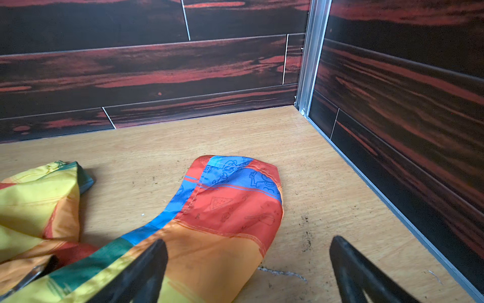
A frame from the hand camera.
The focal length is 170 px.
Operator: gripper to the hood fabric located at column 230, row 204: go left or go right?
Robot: Left
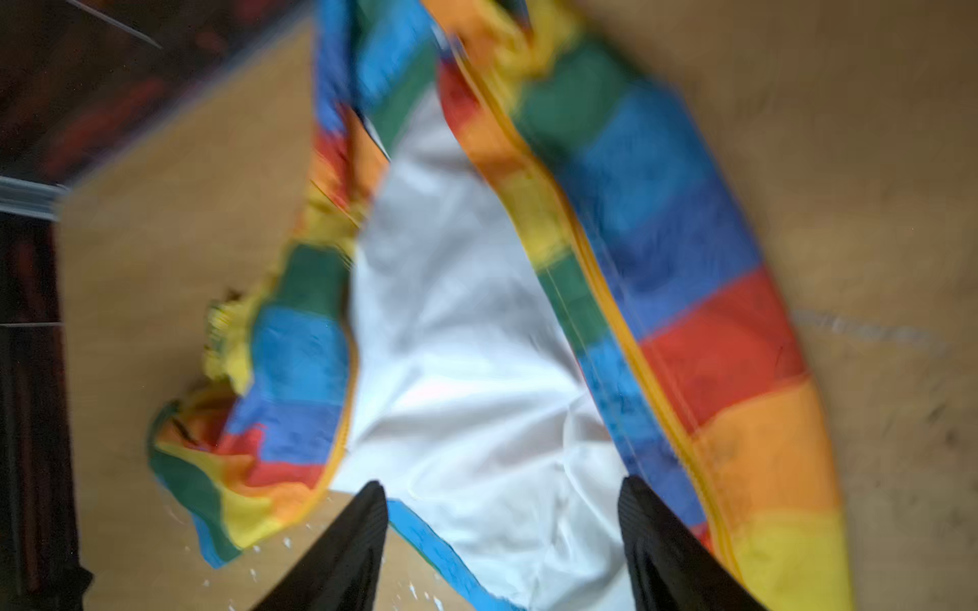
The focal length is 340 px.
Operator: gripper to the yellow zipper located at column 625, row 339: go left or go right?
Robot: Right
